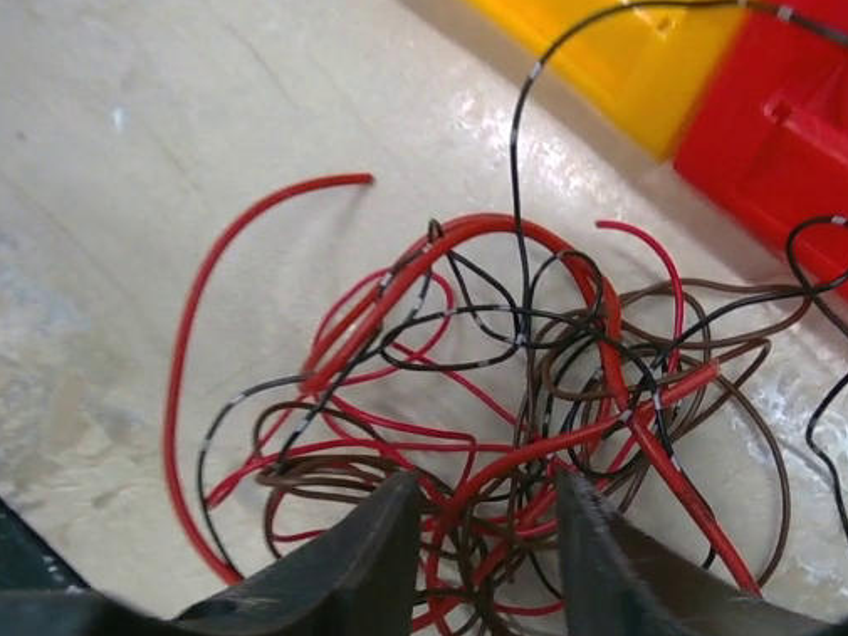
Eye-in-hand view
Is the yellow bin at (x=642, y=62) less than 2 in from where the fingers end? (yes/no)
No

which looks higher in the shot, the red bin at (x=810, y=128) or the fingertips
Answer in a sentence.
The red bin at (x=810, y=128) is higher in the shot.

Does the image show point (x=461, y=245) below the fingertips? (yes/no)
No.

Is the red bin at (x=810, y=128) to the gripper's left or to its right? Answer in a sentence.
In this image, the red bin at (x=810, y=128) sits on the gripper's right.

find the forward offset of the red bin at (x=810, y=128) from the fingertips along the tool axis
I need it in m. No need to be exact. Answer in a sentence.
Along where the gripper points, the separation between its tips and the red bin at (x=810, y=128) is 0.04 m.

